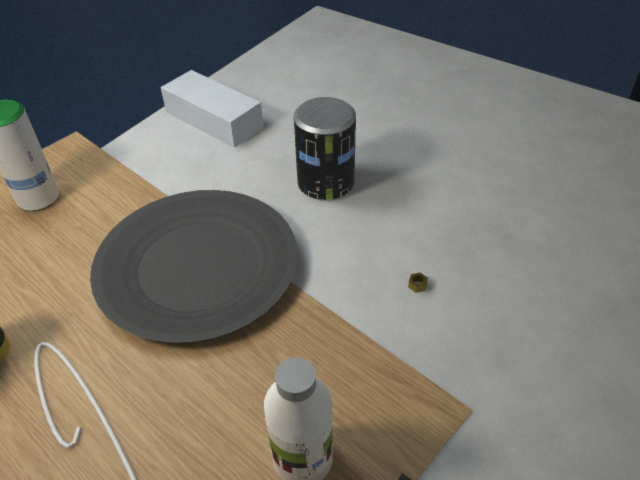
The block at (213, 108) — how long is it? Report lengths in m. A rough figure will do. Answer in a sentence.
The estimate for the length of the block at (213, 108) is 0.15 metres.
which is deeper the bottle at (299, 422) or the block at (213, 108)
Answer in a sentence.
Depth comparison of the bottle at (299, 422) and the block at (213, 108): the farther is the block.
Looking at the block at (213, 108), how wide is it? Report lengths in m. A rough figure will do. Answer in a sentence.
The true width of the block at (213, 108) is 0.07 metres.
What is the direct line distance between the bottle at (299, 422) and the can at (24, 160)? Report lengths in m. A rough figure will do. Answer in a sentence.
Measured point to point, the bottle at (299, 422) and the can at (24, 160) are 0.48 metres apart.
